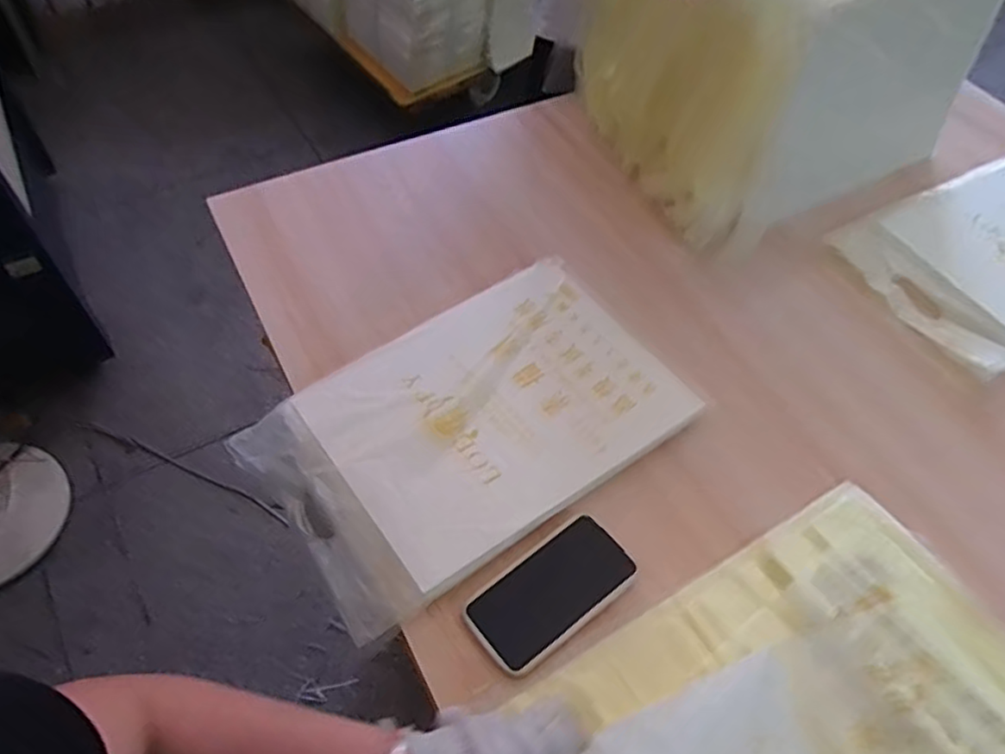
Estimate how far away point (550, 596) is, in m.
0.62
